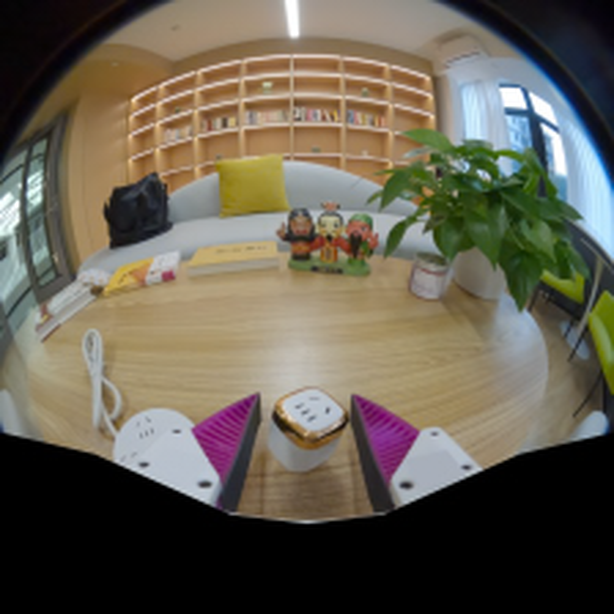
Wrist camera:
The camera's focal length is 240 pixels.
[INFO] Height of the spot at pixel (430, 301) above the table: 0.0 in.
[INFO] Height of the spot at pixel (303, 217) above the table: 4.3 in.
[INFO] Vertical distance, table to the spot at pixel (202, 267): 0.8 in.
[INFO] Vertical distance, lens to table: 8.2 in.
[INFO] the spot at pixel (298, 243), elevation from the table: 2.2 in.
